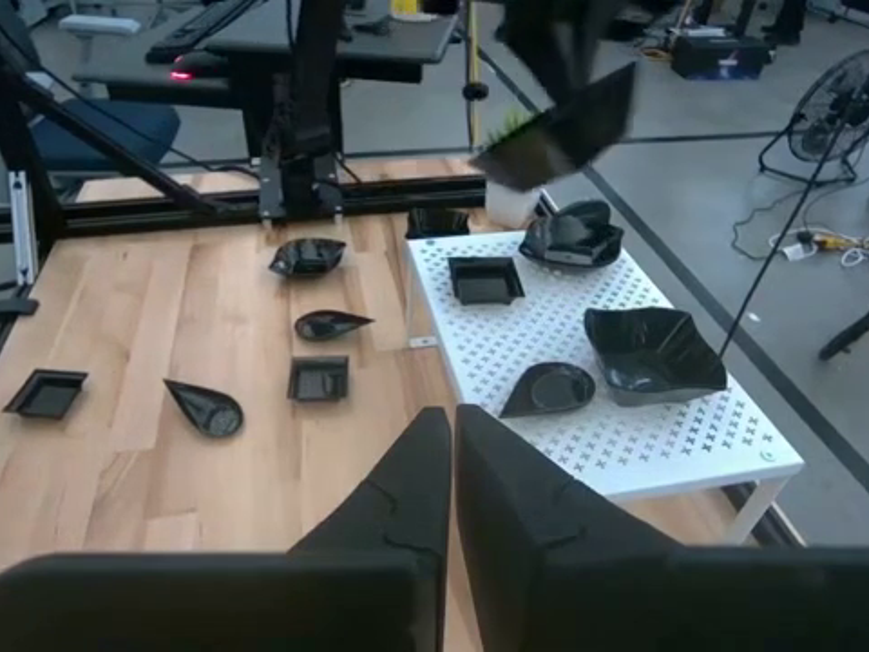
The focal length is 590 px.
How do I reposition the tool tip sideways and up or down so it's aimed at the white perforated stand at <649, 451>?
Options: left 6.4 inches, up 6.6 inches | right 6.4 inches, down 6.6 inches | right 6.4 inches, up 6.6 inches | left 6.4 inches, down 6.6 inches
Answer: right 6.4 inches, down 6.6 inches
The wavy-edged black dish at <661, 364> — depth?
Options: 17.1 inches | 36.3 inches | 77.0 inches | 163.6 inches
Answer: 17.1 inches
left or right of the gripper, the wavy-edged black dish at <661, 364>?
Options: left | right
Answer: right
Find the distance between the white perforated stand at <649, 451> and the camera.
Options: 16.0 inches | 34.3 inches
Answer: 16.0 inches
